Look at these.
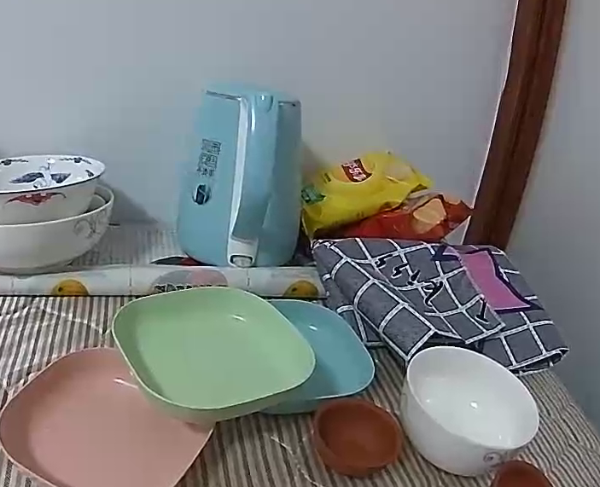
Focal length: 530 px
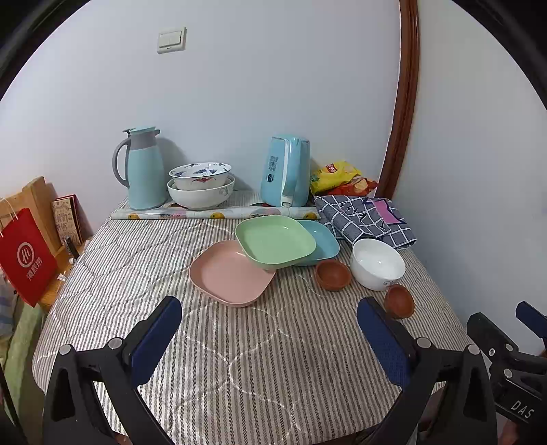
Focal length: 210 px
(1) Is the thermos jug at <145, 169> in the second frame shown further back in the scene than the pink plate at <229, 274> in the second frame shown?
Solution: Yes
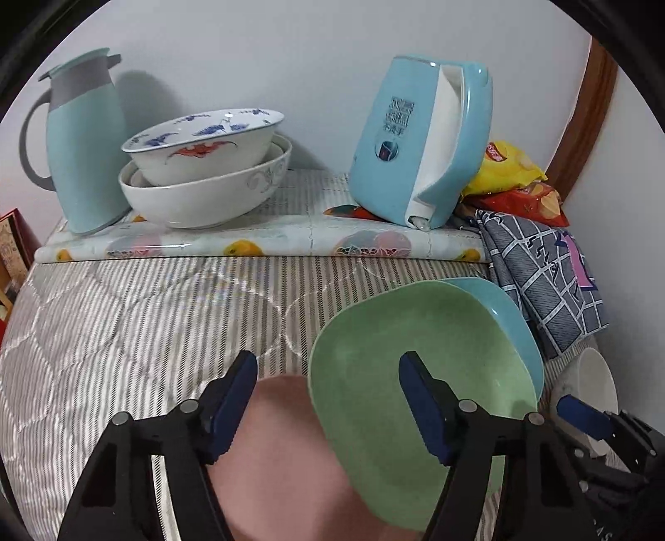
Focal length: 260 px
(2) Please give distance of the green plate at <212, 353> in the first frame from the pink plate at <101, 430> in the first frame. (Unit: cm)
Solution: About 10.9 cm
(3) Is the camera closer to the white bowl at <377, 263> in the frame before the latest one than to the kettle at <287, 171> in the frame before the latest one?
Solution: Yes
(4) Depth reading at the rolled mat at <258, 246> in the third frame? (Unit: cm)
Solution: About 22.4 cm
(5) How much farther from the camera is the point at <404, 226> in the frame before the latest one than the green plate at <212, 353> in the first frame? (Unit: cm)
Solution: 10.6 cm
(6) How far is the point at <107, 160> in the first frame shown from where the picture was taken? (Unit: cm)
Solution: About 65.7 cm
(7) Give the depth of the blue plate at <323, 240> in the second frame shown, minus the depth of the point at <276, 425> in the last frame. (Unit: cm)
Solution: 34.9 cm
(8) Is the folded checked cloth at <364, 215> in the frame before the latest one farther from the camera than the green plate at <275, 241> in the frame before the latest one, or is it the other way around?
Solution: The folded checked cloth
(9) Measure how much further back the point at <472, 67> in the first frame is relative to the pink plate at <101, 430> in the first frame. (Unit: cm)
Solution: About 40.8 cm
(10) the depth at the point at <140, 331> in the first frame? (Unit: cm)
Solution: About 40.8 cm
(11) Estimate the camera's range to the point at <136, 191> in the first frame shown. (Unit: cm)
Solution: About 68.8 cm
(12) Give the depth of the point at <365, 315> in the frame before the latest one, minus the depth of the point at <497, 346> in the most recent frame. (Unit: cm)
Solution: -5.2 cm
